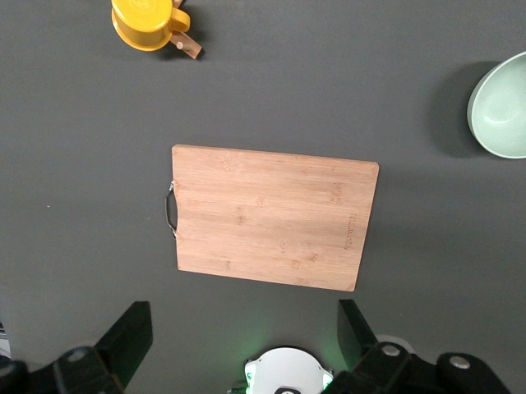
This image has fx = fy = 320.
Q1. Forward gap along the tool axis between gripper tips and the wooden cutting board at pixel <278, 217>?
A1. approximately 37.8 centimetres

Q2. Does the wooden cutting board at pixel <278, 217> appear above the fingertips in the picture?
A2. yes

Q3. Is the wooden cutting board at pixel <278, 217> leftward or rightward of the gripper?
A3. right

